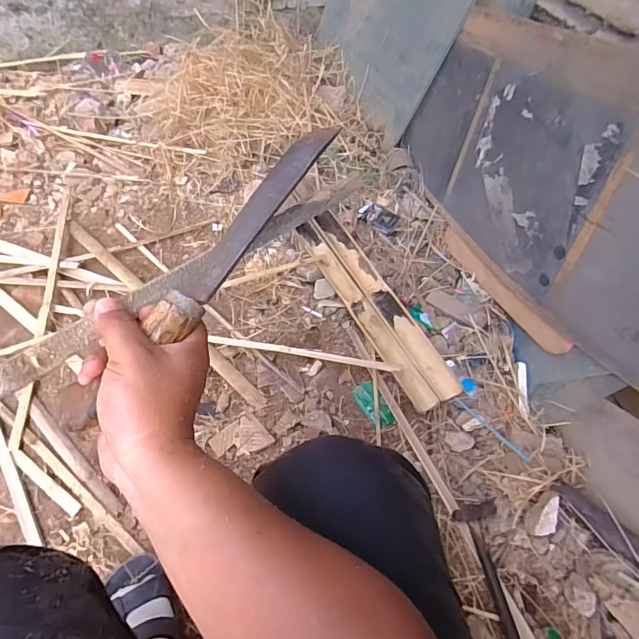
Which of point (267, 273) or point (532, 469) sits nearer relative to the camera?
point (532, 469)

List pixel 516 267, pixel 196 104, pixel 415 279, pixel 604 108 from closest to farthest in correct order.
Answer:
pixel 604 108, pixel 516 267, pixel 415 279, pixel 196 104

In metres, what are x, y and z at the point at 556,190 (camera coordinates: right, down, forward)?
(0.427, -0.232, 0.803)

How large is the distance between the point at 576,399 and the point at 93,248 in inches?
46.09

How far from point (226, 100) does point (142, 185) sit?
1.226ft

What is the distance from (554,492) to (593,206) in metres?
0.50

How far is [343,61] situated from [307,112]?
1.168ft

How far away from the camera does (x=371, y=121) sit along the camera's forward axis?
4.837 ft

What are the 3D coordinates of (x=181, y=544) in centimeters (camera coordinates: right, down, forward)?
(-8.5, 13.8, 27.4)

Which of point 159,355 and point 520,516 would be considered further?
point 520,516

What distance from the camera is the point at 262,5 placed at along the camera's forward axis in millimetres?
1682

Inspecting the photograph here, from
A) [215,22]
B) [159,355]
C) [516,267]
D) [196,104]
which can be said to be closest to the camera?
[159,355]

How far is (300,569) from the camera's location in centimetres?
26.8

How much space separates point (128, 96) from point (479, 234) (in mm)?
1246

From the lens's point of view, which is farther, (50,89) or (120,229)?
(50,89)

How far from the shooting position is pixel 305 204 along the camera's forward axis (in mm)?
476

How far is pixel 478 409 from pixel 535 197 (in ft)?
1.40

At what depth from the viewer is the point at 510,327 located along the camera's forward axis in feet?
3.19

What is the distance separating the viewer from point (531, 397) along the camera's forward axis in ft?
2.93

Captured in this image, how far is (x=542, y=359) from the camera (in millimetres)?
908

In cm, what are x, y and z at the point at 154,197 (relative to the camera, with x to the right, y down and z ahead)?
(-48.1, -35.5, 129.9)

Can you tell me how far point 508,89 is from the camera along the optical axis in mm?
939

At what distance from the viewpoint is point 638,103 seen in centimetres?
65.2
